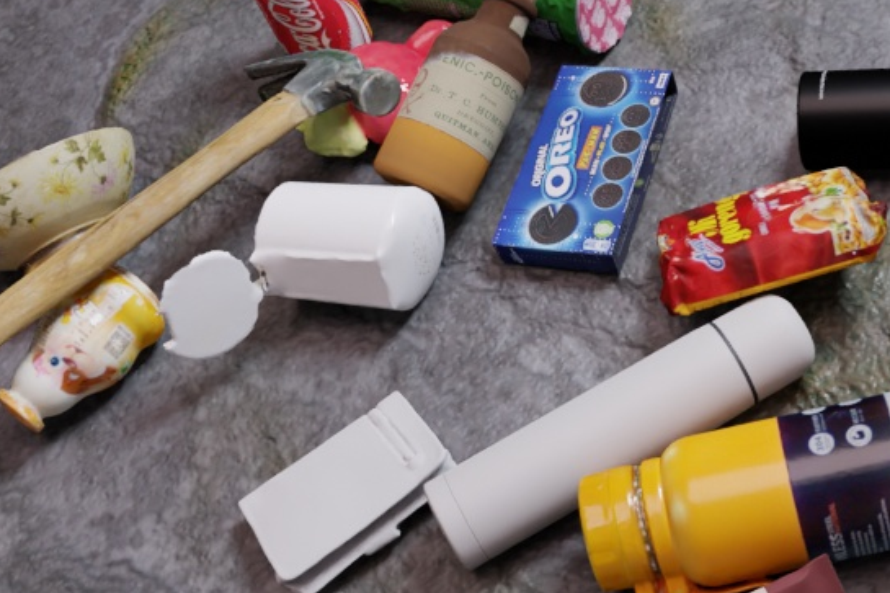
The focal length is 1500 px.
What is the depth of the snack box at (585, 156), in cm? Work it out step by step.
Edge pixels: (617, 67), (550, 268)
True span across the line of sight ≈ 13.6 cm
Apparent span = sqrt((617 - 550)^2 + (268 - 67)^2) = 212 px
Depth = focal length * true span / apparent span = 1500 * 13.6 / 212 = 96.2 cm
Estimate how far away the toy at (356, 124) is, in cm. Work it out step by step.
Edge pixels: (428, 20), (335, 157)
True span across the line of sight ≈ 11.5 cm
Apparent span = sqrt((428 - 335)^2 + (157 - 20)^2) = 166 px
Depth = focal length * true span / apparent span = 1500 * 11.5 / 166 = 103.9 cm
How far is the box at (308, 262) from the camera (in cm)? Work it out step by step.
Edge pixels: (161, 291), (444, 222)
True span across the line of sight ≈ 17.7 cm
Apparent span = sqrt((444 - 161)^2 + (291 - 222)^2) = 291 px
Depth = focal length * true span / apparent span = 1500 * 17.7 / 291 = 91.2 cm
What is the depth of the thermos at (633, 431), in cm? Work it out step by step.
Edge pixels: (442, 532), (802, 321)
True span across the line of sight ≈ 22.8 cm
Apparent span = sqrt((802 - 442)^2 + (532 - 321)^2) = 417 px
Depth = focal length * true span / apparent span = 1500 * 22.8 / 417 = 82.0 cm
